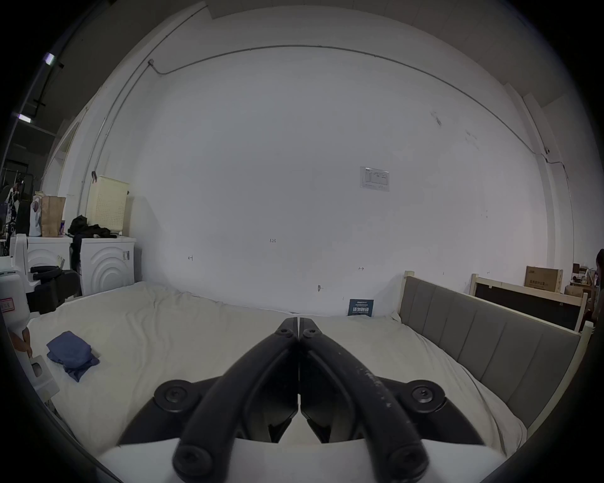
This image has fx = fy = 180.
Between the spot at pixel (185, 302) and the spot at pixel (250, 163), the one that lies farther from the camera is the spot at pixel (250, 163).
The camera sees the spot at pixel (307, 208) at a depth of 46.3 in.
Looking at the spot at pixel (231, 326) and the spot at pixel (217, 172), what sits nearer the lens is the spot at pixel (231, 326).
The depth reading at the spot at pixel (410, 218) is 45.4 in.
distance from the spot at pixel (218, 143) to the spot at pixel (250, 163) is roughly 14.7 in
